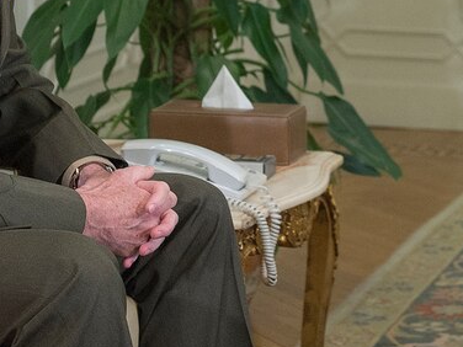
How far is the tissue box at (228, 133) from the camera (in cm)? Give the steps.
Endpoints: (148, 130), (307, 136)
Physical span: about 31.0 cm
Span in the image = sqrt((307 - 148)^2 + (136 - 130)^2) = 159 px
Focal length: about 1460 px
Distance from the camera = focal length * physical span / span in the image = 1460 * 31.0 / 159 = 284.7 cm
